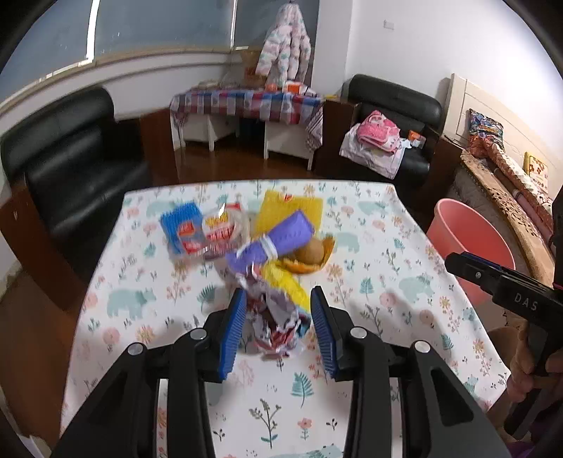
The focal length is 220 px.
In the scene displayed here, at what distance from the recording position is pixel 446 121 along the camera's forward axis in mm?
1187

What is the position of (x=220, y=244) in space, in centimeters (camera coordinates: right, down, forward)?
(-6.6, 0.6, 23.6)

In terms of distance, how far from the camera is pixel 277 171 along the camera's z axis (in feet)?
4.91

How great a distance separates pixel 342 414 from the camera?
136mm

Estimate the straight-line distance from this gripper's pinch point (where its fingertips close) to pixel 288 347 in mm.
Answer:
63

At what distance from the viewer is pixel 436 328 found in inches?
7.75

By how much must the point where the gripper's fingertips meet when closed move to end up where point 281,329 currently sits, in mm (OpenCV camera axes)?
(2, 32, 21)

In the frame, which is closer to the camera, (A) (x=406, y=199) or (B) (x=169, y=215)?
(B) (x=169, y=215)

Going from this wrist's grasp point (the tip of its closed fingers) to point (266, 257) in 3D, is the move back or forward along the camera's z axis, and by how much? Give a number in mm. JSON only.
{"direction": "forward", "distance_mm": 84}

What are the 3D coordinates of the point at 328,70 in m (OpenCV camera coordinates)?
(0.419, -1.458, 1.423)

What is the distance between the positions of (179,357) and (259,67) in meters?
1.73

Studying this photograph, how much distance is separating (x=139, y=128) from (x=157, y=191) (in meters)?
0.66

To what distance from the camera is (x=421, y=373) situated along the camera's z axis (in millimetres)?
51

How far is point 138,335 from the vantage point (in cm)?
17.0

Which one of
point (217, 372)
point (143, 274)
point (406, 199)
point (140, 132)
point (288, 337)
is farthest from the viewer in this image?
point (406, 199)

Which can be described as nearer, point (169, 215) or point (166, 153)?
point (169, 215)

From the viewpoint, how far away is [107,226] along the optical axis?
0.69 metres

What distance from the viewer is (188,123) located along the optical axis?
5.324 ft

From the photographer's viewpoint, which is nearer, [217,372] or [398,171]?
[217,372]

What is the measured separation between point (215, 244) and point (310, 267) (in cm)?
10.9

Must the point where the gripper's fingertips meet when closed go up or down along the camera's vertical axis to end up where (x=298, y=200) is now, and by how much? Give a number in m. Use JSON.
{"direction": "up", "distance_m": 0.084}

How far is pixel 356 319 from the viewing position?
21.1 centimetres

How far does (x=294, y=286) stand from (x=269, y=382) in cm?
9.8

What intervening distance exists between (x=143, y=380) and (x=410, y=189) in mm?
1497

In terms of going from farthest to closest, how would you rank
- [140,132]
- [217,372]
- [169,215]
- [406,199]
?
[406,199]
[140,132]
[169,215]
[217,372]

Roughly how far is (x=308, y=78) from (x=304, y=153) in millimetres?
823

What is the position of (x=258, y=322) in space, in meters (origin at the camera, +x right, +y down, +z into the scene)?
(-0.017, 0.064, 0.159)
